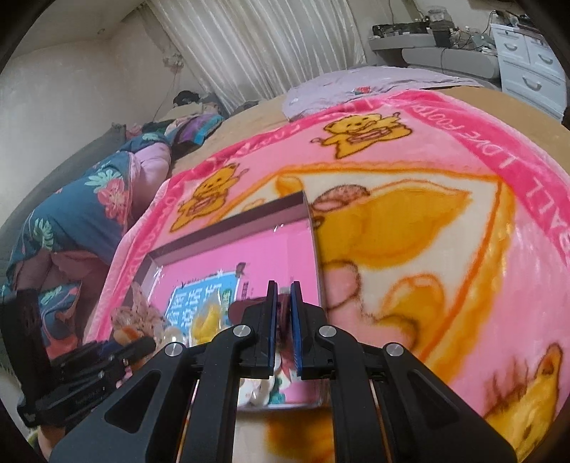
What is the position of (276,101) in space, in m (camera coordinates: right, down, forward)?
(-0.037, -0.794, 1.140)

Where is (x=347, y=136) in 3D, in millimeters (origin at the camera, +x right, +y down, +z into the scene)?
(134, -202, 406)

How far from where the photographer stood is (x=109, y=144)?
1.336m

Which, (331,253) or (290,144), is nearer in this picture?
(331,253)

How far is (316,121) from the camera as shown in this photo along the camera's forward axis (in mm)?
515

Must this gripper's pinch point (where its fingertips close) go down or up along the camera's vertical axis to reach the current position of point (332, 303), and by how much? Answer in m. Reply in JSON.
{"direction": "down", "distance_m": 0.026}

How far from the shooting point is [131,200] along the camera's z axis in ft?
1.760

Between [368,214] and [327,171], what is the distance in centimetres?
12.9

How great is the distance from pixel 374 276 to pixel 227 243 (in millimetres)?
210

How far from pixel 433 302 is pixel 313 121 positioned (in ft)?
1.720

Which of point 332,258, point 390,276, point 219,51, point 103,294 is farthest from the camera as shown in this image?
point 219,51

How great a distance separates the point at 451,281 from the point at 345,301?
0.098m

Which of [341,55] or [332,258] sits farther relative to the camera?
[341,55]

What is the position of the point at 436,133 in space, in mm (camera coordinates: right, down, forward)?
(273, -180, 288)

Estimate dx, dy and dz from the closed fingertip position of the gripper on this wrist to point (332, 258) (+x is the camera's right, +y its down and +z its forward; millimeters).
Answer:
(50, -12, 91)

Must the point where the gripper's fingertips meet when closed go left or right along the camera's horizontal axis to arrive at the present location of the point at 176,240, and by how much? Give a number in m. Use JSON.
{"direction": "left", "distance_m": 0.174}

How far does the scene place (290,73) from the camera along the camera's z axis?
2.020 metres

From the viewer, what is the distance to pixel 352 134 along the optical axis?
1.330 feet

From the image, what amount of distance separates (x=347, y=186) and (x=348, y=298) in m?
0.168

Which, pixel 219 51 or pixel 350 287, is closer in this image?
pixel 350 287

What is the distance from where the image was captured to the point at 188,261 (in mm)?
330

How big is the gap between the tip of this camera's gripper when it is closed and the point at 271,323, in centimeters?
4.1

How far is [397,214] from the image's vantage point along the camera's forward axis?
0.219 m

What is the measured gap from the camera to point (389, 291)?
0.545ft

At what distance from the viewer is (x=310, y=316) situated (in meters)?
0.094

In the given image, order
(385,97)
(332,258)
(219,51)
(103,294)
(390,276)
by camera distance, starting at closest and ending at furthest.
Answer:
(390,276) < (332,258) < (103,294) < (385,97) < (219,51)

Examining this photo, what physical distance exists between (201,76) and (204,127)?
1544mm
